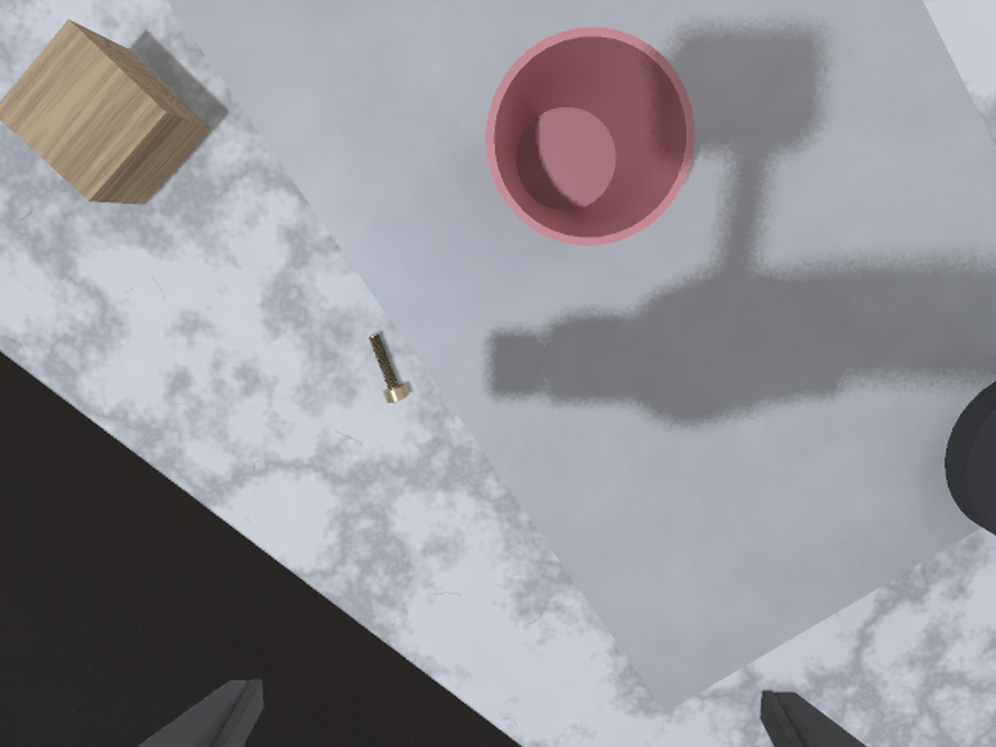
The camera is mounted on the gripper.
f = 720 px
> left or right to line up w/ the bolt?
Left
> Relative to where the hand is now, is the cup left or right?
Right
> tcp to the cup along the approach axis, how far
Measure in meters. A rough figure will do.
Approximately 0.22 metres
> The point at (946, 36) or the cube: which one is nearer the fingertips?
The cube
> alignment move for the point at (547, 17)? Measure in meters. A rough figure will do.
Right by 0.01 metres, up by 0.18 metres
